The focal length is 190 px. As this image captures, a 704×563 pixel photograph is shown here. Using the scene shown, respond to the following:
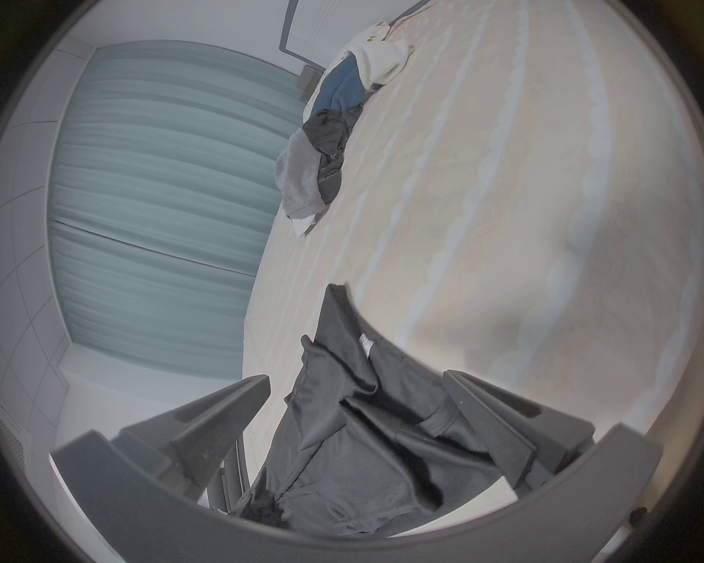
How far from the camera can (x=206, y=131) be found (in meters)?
0.926

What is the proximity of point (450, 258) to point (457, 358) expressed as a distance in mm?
68

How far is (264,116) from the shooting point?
104.4cm

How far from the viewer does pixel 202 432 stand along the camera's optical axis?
0.041m

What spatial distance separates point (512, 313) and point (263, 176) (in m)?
1.641

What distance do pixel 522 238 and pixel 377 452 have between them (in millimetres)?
172

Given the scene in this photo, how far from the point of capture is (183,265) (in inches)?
51.14

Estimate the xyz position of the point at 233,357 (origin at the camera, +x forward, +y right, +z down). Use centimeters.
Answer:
(195.9, -141.7, 89.3)

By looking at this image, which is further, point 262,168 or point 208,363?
point 208,363

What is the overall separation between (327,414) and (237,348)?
7.404 feet

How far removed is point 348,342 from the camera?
0.619 feet

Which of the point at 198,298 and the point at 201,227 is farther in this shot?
the point at 198,298

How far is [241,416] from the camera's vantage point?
6.2 cm

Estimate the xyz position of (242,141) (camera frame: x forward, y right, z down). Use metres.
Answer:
(1.080, -0.803, -1.033)

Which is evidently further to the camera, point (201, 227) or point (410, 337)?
point (201, 227)

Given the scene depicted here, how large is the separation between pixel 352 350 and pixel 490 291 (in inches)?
5.18

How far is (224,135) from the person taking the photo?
3.287 ft

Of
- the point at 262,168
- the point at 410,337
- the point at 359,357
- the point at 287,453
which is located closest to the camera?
the point at 410,337

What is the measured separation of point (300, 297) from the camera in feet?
1.193

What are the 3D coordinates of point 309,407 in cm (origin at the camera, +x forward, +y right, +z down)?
(23.2, -5.8, 17.3)

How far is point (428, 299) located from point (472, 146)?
0.133m

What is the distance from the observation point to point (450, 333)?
114mm

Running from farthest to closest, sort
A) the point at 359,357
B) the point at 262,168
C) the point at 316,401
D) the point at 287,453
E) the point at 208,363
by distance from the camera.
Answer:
1. the point at 208,363
2. the point at 262,168
3. the point at 287,453
4. the point at 316,401
5. the point at 359,357
